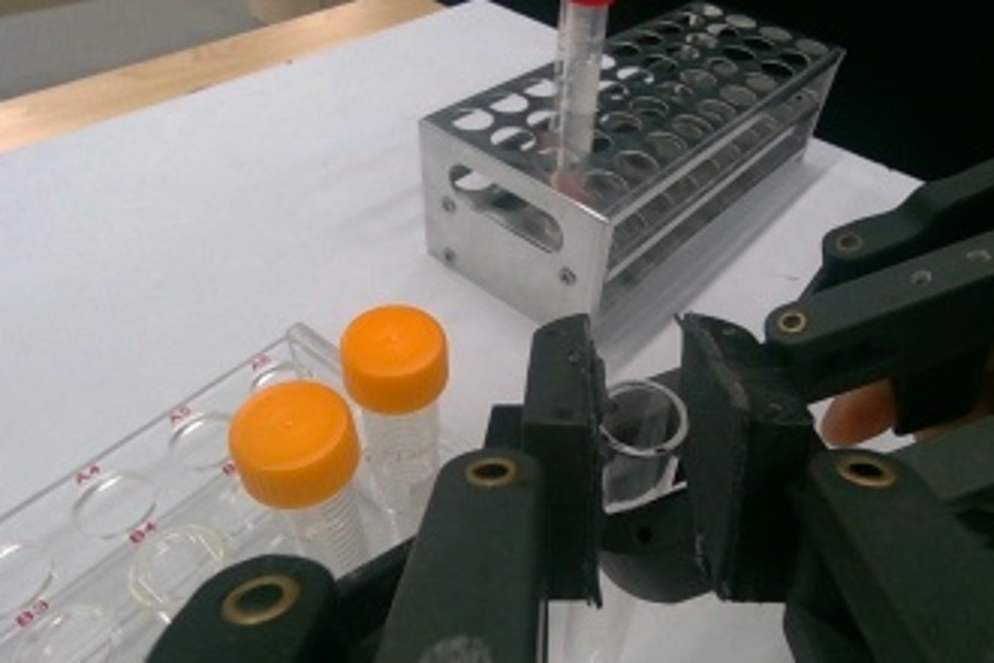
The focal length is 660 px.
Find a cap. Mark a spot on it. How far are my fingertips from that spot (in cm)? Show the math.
Where the fingertips would meet: at (627, 373), depth ≈ 11.2 cm
Cap: at (290, 435), depth ≈ 11.2 cm
Forward = object depth − fingertip depth = 11.2 − 11.2 = 0.0 cm
Right of the fingertips ≈ -5.7 cm
Down from the fingertips ≈ 1.1 cm
Distance = √(forward² + right² + down²) = √(0.0² + (-5.7)² + 1.1²) = 5.8 cm
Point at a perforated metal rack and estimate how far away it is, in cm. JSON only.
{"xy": [712, 79], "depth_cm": 33.6}
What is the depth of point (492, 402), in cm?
27.6
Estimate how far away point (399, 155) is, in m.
0.39
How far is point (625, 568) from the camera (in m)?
0.09
